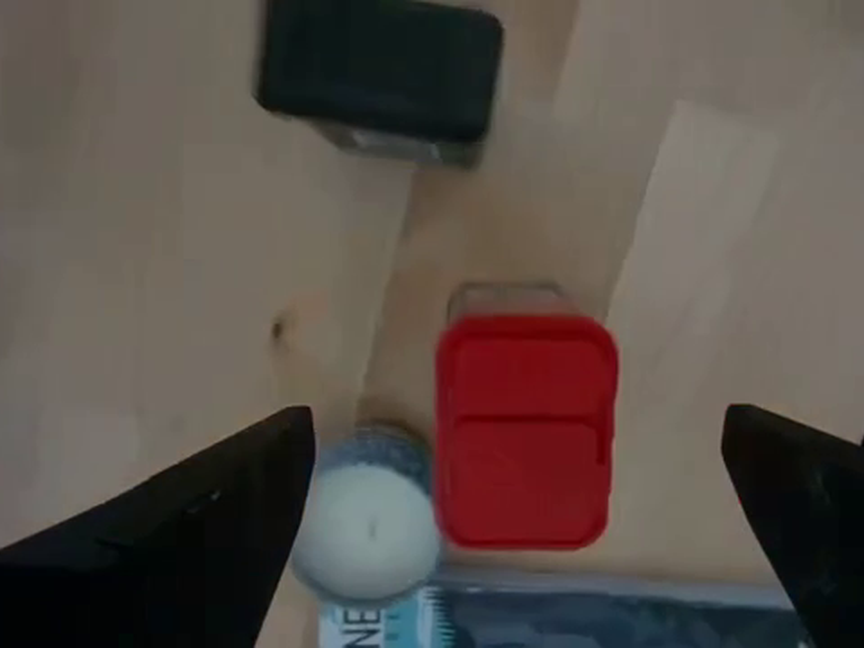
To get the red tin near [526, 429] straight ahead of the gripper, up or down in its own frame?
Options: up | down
down
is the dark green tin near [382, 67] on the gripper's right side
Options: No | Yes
No
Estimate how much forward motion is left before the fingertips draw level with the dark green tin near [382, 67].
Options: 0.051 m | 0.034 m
0.051 m
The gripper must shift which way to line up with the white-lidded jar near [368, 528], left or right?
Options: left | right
left
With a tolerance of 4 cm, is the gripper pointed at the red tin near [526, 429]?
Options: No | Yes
Yes
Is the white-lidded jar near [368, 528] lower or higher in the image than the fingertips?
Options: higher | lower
lower
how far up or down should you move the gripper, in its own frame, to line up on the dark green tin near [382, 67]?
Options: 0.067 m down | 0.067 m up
0.067 m up
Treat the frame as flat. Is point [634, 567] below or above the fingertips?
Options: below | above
below
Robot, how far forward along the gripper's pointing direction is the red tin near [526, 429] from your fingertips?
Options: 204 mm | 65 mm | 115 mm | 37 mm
37 mm
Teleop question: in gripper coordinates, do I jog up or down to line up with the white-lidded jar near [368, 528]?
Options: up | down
down
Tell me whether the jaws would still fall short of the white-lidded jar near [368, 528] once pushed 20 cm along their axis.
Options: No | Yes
No
